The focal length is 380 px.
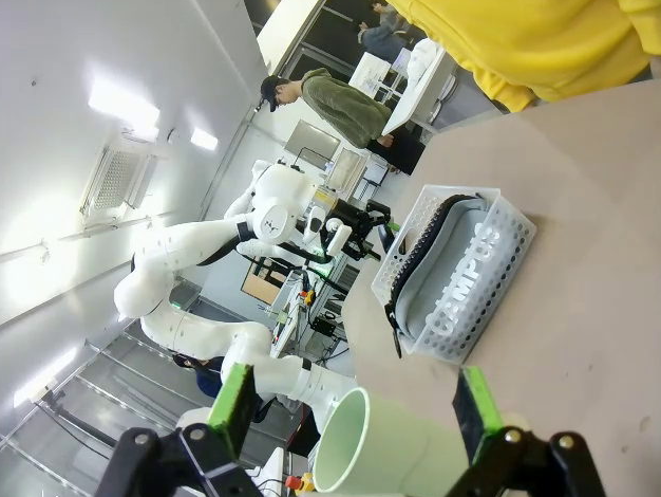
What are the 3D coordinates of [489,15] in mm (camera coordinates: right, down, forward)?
(209, -309, 411)

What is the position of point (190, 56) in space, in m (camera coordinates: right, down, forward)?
(-1.189, -1.633, 2.834)

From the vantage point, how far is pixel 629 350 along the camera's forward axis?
0.719ft

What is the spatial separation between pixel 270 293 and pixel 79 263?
1620 mm

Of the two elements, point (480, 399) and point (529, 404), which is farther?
point (529, 404)

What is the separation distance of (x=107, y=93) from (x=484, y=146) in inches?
93.70

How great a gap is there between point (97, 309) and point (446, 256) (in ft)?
12.41

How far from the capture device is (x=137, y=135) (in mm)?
2635

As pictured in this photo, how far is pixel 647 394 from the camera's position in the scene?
0.18 m

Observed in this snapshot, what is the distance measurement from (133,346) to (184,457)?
4.55 meters

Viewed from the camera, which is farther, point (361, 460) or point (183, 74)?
point (183, 74)

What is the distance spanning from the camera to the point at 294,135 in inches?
202.76

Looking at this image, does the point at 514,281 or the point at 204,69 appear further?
the point at 204,69

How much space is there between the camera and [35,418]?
2341 mm

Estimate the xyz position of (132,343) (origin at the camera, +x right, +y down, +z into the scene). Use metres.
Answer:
(-2.300, 1.089, 3.952)

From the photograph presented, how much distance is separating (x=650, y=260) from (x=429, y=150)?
0.85 metres

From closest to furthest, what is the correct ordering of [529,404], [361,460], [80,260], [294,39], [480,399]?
[480,399] < [361,460] < [529,404] < [80,260] < [294,39]

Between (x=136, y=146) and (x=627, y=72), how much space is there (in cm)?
306.0

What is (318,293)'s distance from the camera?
231.7 cm

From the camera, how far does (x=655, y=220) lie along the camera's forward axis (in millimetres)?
240

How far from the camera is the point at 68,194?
218.0 cm

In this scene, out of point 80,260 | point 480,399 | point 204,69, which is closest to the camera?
point 480,399

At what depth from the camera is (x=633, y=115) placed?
302mm
